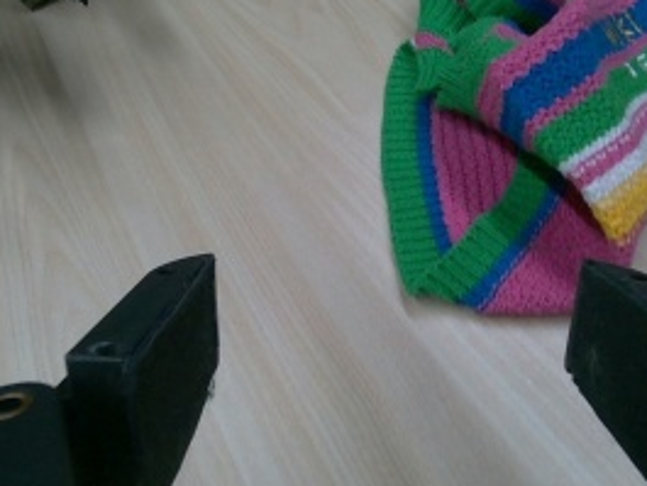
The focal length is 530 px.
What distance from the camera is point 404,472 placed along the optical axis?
17.7 cm

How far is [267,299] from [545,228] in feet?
0.379

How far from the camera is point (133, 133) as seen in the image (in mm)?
289

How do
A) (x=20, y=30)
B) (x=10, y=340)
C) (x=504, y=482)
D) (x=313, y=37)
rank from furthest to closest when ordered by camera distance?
(x=20, y=30) → (x=313, y=37) → (x=10, y=340) → (x=504, y=482)

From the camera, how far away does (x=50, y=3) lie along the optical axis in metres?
0.373

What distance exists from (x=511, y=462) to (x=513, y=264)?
0.071 meters

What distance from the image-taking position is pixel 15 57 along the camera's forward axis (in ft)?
1.133

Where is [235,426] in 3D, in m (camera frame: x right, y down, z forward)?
(-0.032, 0.068, 0.196)

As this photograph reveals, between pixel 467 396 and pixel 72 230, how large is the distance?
198 millimetres

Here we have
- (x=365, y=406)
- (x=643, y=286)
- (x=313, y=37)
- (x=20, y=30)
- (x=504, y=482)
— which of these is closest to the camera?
(x=643, y=286)

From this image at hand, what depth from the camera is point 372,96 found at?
0.892 ft

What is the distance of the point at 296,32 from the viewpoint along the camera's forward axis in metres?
0.309

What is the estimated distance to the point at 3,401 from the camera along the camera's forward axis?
6.6 cm

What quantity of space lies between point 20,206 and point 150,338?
245 mm

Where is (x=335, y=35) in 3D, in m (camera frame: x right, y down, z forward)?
(0.007, -0.118, 0.302)

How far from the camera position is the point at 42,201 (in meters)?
0.274

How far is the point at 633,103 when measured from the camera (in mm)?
195

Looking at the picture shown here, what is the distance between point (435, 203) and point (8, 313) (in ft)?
0.644

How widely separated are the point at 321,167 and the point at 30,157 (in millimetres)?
164

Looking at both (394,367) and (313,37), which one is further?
(313,37)

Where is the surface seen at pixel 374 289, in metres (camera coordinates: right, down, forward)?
(0.021, 0.019, 0.215)

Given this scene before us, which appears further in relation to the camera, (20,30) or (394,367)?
(20,30)

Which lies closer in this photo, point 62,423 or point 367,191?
point 62,423
